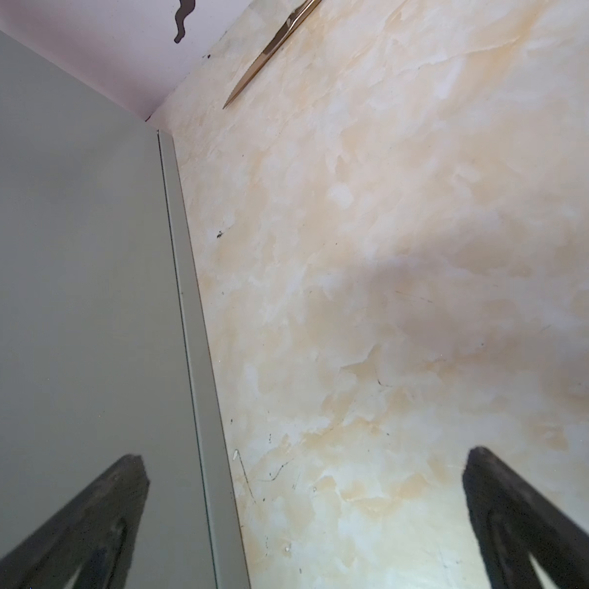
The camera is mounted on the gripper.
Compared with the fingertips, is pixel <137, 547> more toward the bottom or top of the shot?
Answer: Bottom.
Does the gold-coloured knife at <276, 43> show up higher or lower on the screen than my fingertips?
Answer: Higher.
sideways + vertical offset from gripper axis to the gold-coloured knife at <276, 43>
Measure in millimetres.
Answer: Left by 23 millimetres and up by 136 millimetres.
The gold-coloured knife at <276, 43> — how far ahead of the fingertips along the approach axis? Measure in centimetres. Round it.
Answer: 33 centimetres.
